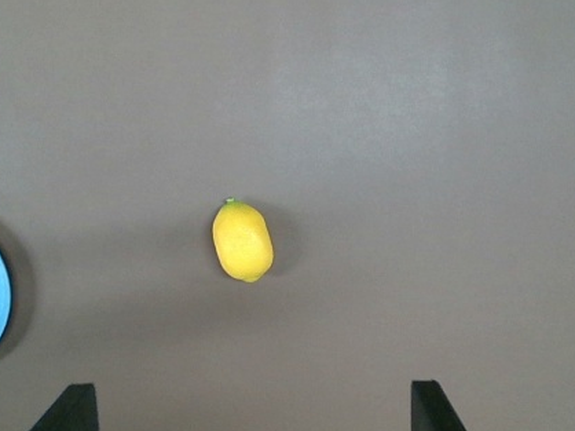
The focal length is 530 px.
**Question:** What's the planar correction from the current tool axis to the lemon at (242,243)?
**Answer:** left by 3.6 cm and down by 3.5 cm

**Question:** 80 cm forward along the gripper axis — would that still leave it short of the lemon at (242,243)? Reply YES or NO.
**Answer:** NO

